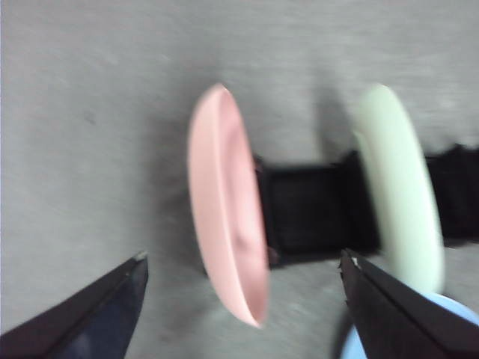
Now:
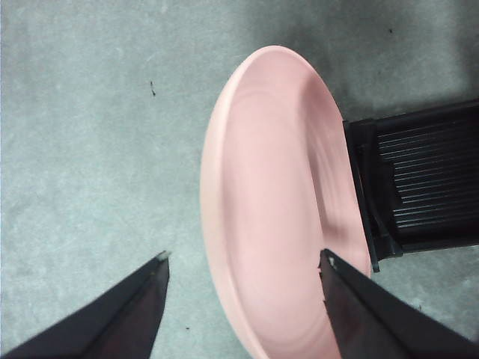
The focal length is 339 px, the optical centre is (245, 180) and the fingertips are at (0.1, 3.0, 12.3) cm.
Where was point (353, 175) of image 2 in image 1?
[262, 203]
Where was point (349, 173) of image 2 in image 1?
[260, 202]
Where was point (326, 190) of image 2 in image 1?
[242, 210]
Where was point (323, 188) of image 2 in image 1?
[240, 208]
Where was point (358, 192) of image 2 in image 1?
[265, 215]
